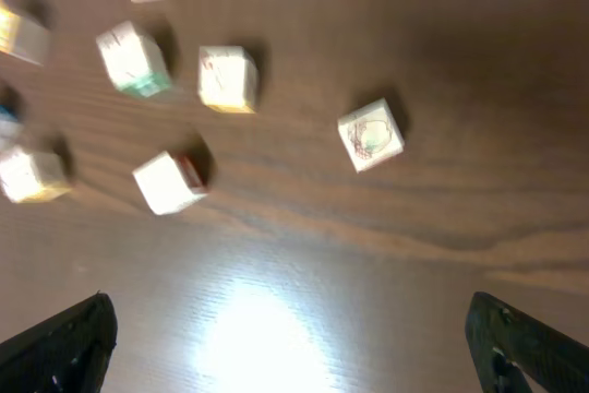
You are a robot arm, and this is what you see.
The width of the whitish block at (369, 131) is 3.0 cm.
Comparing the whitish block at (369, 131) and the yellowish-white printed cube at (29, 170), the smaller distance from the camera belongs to the whitish block.
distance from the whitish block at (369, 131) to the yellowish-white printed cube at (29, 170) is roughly 24.1 cm
